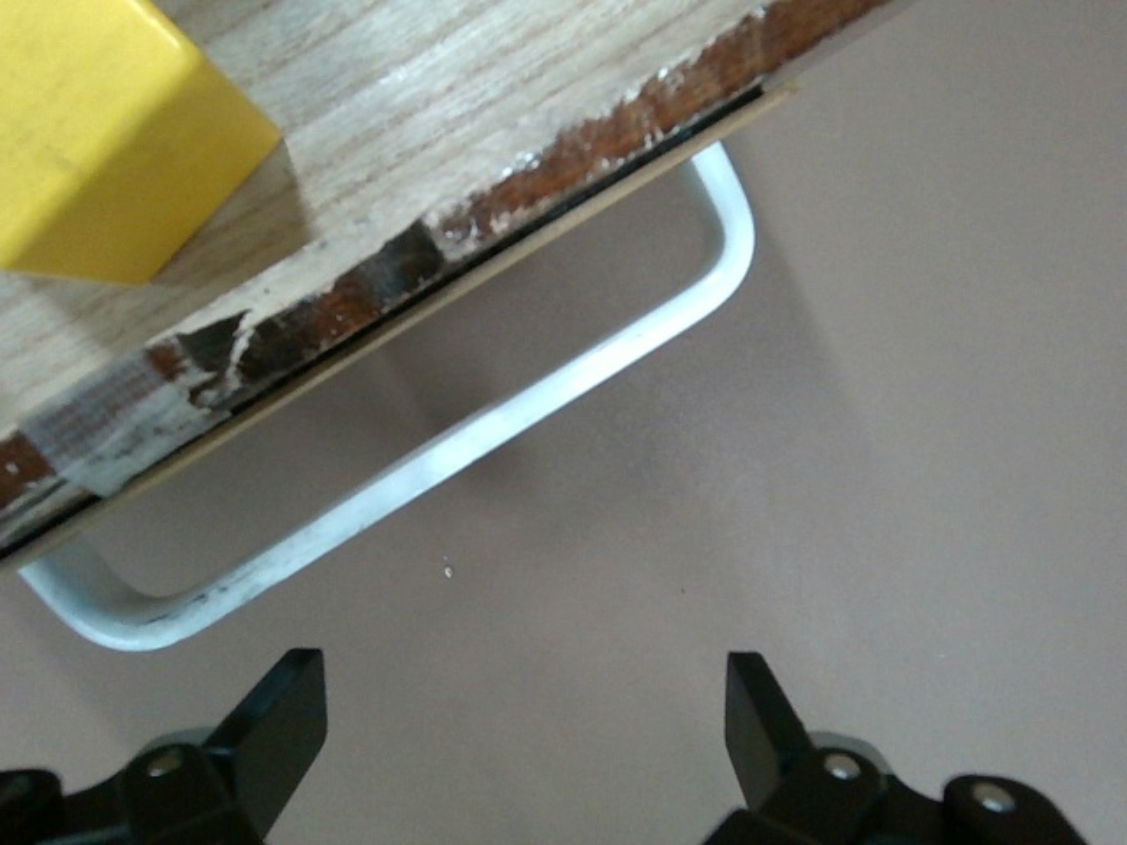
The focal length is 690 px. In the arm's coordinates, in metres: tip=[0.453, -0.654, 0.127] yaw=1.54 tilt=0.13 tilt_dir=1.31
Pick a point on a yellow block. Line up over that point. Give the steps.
Yellow block: pixel (127, 139)
Spot straight below the gripper: (507, 536)
Gap right in the picture ≈ -0.063 m
Gap up in the picture ≈ 0.116 m
Picture right, in the arm's axes = (cos(yaw), sin(yaw)) = (cos(1.54), sin(1.54)) = (0.031, 1.000)
Picture up, in the arm's axes = (-sin(yaw), cos(yaw)) = (-1.000, 0.031)
Move = gap right × picture right + gap up × picture up = -0.063 × (0.031, 1.000) + 0.116 × (-1.000, 0.031) = (-0.118, -0.059) m
Target = tip + move = (0.453, -0.654) + (-0.118, -0.059) = (0.335, -0.713) m
Length of the move = √((-0.118)² + (-0.059)²) = 0.132 m
Lined up before moving (within 0.02 m)? 0.132 ≥ 0.02, so no
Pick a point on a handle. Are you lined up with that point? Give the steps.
Handle: pixel (73, 580)
Spot straight below the gripper: (507, 536)
Gap right in the picture ≈ -0.090 m
Gap up in the picture ≈ 0.038 m (measured parallel to the ground, though from here the point appears below the landing spot)
Picture right, in the arm's axes = (cos(yaw), sin(yaw)) = (cos(1.54), sin(1.54)) = (0.031, 1.000)
Picture up, in the arm's axes = (-sin(yaw), cos(yaw)) = (-1.000, 0.031)
Move = gap right × picture right + gap up × picture up = -0.090 × (0.031, 1.000) + 0.038 × (-1.000, 0.031) = (-0.041, -0.089) m
Target = tip + move = (0.453, -0.654) + (-0.041, -0.089) = (0.412, -0.743) m
Length of the move = √((-0.041)² + (-0.089)²) = 0.098 m
Lined up (within 0.02 m)? 0.098 ≥ 0.02, so no
